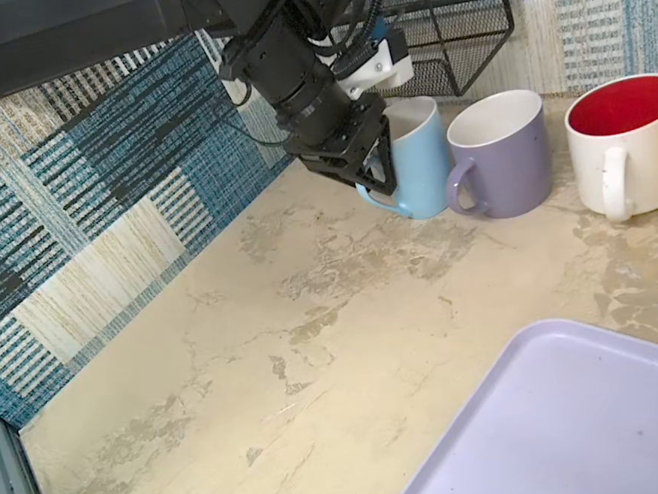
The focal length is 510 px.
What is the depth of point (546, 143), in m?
0.474
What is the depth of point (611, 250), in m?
0.423
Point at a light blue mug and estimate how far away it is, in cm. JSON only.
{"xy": [417, 164], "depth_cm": 51.5}
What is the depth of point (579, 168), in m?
0.436
